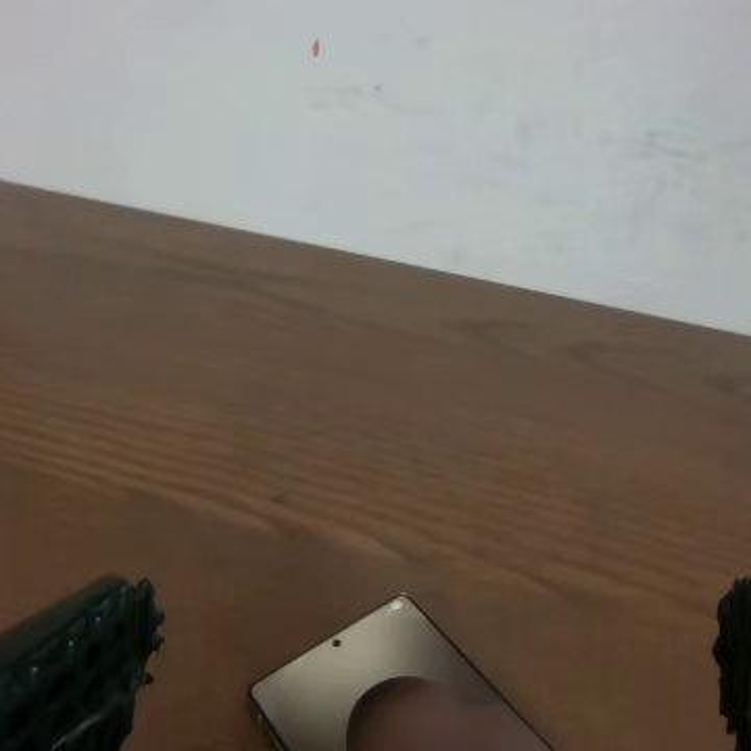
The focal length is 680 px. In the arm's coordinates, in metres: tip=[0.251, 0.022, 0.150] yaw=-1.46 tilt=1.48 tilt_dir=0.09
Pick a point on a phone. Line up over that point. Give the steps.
Phone: pixel (384, 691)
Spot straight below the gripper: below the image
Error right in the image ≈ 0.005 m
Error up in the image ≈ 0.090 m
Image right, in the arm's axes = (cos(yaw), sin(yaw)) = (cos(-1.46), sin(-1.46)) = (0.111, -0.994)
Image up, in the arm's axes = (-sin(yaw), cos(yaw)) = (0.994, 0.111)
Move = error right · image right + error up · image up = 0.005 · (0.111, -0.994) + 0.090 · (0.994, 0.111) = (0.090, 0.005) m
Goal = tip + move = (0.251, 0.022) + (0.090, 0.005) = (0.341, 0.027) m
Length of the move = √(0.090² + 0.005²) = 0.090 m
Lined up already (within 0.02 m)? 0.090 ≥ 0.02, so no
